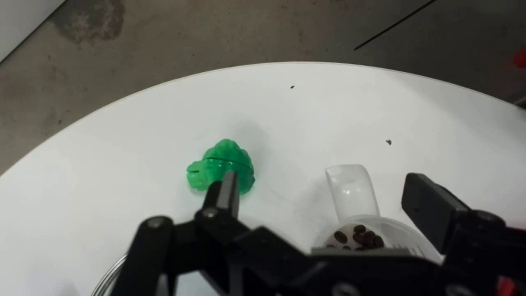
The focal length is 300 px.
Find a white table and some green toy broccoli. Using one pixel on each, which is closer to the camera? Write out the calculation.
White table: pixel (144, 152), depth ~ 32.6 cm
Green toy broccoli: pixel (224, 162), depth ~ 25.4 cm
Comparison: 25.4 < 32.6
Closer: green toy broccoli
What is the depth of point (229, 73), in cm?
33.1
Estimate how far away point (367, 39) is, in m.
1.018
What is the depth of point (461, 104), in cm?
28.8
